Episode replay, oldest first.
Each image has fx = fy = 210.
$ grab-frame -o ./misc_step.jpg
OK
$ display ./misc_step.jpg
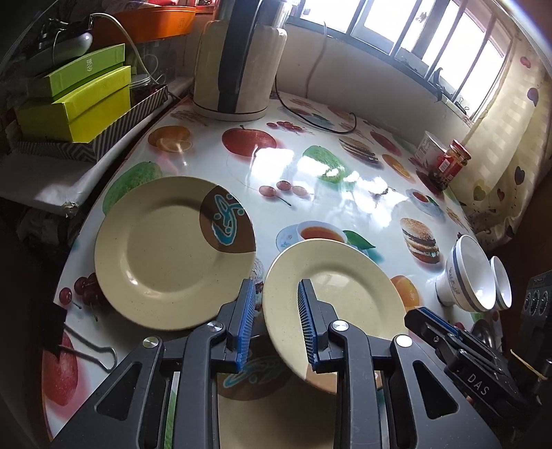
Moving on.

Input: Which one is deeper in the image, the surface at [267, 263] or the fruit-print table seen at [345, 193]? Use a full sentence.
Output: Of the fruit-print table seen at [345, 193] and the surface at [267, 263], the camera is farther from the fruit-print table seen at [345, 193].
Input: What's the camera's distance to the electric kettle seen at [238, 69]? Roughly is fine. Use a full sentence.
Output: The z-distance from the camera to the electric kettle seen at [238, 69] is 8 inches.
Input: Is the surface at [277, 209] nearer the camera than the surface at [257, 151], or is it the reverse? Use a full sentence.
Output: In the comparison between the surface at [277, 209] and the surface at [257, 151], the closer to the camera is the surface at [277, 209].
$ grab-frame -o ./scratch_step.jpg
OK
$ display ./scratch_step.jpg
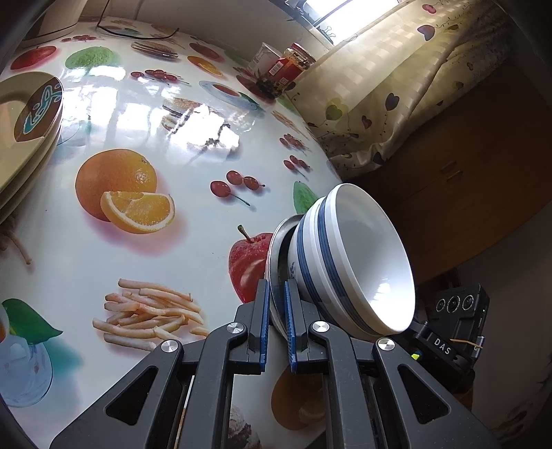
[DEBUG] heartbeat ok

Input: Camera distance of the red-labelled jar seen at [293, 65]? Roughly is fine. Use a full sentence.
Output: Looking through the camera, the red-labelled jar seen at [293, 65] is about 13 inches away.
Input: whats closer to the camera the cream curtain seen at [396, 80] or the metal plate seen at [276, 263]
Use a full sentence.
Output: Of the cream curtain seen at [396, 80] and the metal plate seen at [276, 263], the camera is closer to the metal plate.
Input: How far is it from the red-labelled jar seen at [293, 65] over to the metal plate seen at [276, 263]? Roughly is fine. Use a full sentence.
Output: The estimated distance from the metal plate seen at [276, 263] to the red-labelled jar seen at [293, 65] is 16 inches.
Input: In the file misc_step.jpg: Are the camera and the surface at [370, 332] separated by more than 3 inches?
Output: Yes
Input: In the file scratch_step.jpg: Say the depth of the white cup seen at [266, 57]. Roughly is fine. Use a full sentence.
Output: The distance between the lens and the white cup seen at [266, 57] is 14 inches.
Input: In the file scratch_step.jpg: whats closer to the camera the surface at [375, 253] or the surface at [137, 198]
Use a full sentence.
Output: Comparing the surface at [375, 253] with the surface at [137, 198], the nearer to the camera is the surface at [137, 198].
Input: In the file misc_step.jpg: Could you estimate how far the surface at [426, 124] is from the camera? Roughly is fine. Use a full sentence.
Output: The range from the camera to the surface at [426, 124] is 20 inches.
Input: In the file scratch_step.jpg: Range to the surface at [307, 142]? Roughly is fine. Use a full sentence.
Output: In camera coordinates, the surface at [307, 142] has a depth of 15 inches.
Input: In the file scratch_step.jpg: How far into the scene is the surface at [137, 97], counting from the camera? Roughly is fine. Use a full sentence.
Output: The range from the camera to the surface at [137, 97] is 6 inches.
